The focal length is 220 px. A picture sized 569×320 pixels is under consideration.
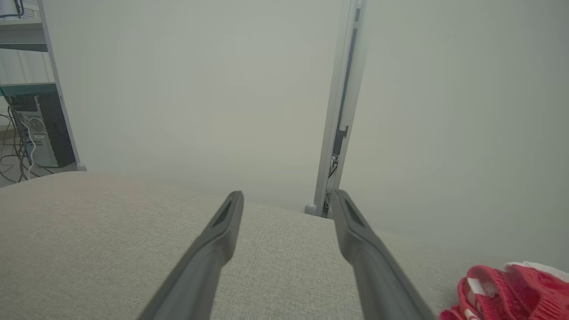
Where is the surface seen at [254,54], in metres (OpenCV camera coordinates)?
(-0.076, -0.282, 0.595)

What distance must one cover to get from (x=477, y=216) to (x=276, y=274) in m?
0.624

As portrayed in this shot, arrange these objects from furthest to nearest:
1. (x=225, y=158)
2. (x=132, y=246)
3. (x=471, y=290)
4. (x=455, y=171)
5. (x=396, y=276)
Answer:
(x=225, y=158)
(x=455, y=171)
(x=132, y=246)
(x=471, y=290)
(x=396, y=276)

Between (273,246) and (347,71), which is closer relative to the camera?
(273,246)

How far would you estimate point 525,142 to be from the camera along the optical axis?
493 millimetres

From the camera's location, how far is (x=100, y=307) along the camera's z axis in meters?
0.204

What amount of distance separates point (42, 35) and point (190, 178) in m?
0.735

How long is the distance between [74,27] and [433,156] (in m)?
1.139

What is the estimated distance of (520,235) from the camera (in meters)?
0.559

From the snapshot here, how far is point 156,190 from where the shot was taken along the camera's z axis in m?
0.455

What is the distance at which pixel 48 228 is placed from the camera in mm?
301

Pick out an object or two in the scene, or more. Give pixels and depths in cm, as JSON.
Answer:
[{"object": "garment", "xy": [506, 288], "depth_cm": 20.1}]

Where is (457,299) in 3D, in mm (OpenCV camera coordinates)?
(210, 170, 252)

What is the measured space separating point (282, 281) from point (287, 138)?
0.444 metres

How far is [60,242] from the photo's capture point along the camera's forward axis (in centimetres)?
27.7

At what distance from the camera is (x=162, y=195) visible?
0.434 m

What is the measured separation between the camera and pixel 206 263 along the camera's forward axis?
0.067 m

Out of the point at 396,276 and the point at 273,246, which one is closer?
the point at 396,276
